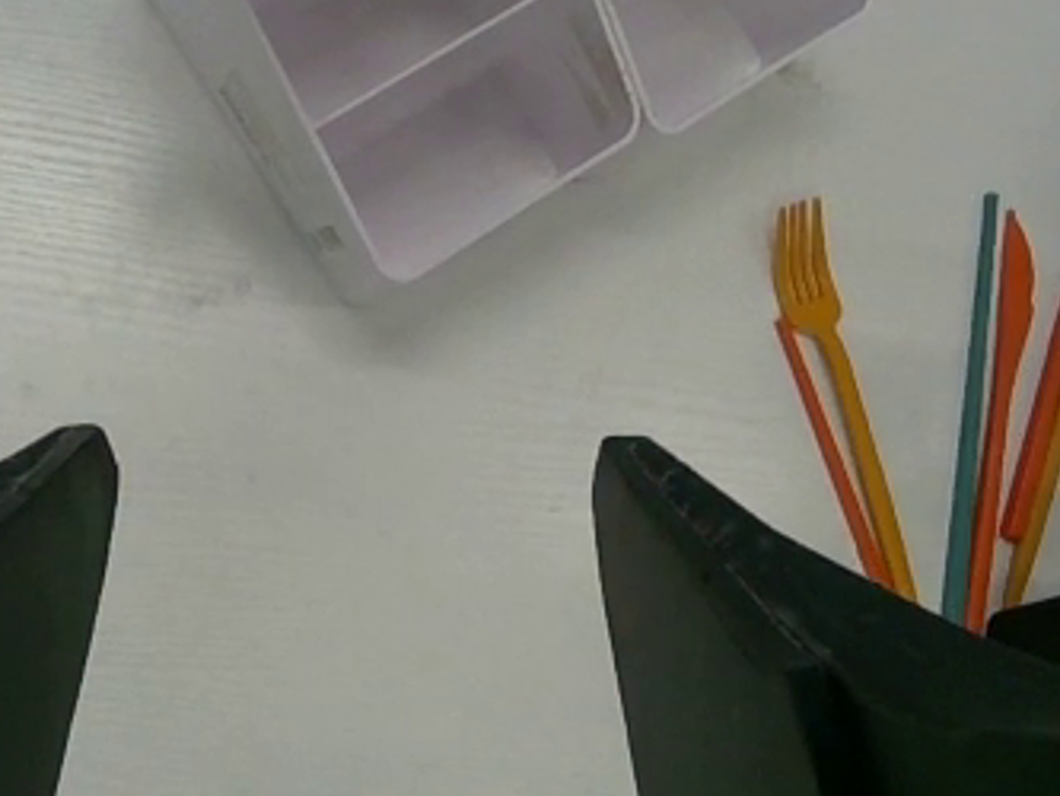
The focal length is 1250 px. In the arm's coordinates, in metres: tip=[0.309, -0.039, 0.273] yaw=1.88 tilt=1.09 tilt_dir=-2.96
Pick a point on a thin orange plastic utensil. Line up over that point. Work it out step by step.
Thin orange plastic utensil: at (1017, 278)
Where the gripper would land: (193, 515)
Error right in the picture ≈ 0.306 m
Error up in the picture ≈ 0.092 m
Picture right, in the arm's axes = (cos(yaw), sin(yaw)) = (cos(1.88), sin(1.88)) = (-0.304, 0.953)
Picture up, in the arm's axes = (-sin(yaw), cos(yaw)) = (-0.953, -0.304)
Move = error right · picture right + error up · picture up = 0.306 · (-0.304, 0.953) + 0.092 · (-0.953, -0.304) = (-0.181, 0.264) m
Goal = tip + move = (0.309, -0.039) + (-0.181, 0.264) = (0.128, 0.225) m
Length of the move = √((-0.181)² + 0.264²) = 0.320 m
Lined up to begin with (within 0.02 m)? 0.320 ≥ 0.02, so no
